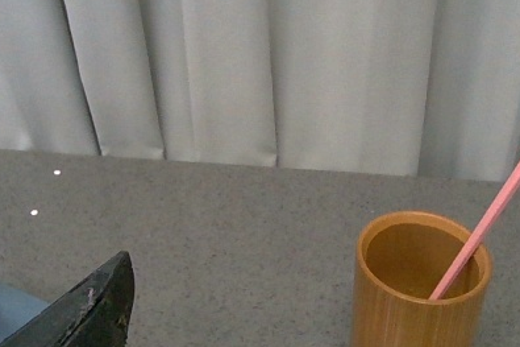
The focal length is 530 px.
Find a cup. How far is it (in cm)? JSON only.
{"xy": [410, 339], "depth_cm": 31.0}
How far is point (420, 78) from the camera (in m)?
0.57
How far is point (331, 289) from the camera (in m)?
0.47
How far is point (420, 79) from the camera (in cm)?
57.6
